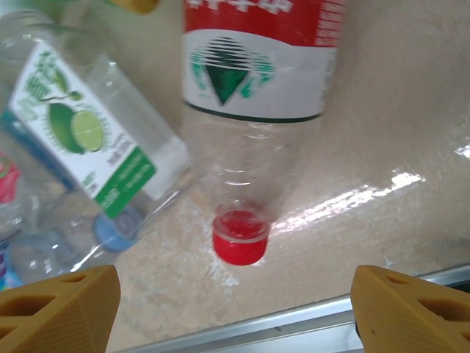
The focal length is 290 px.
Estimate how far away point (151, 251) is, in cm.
22.6
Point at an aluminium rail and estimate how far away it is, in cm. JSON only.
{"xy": [294, 324], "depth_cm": 20.0}
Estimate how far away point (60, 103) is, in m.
0.16
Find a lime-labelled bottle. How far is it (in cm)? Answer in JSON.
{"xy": [88, 148], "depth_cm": 16.1}
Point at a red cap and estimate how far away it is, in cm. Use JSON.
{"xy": [241, 239], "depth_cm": 15.0}
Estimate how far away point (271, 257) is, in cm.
19.1
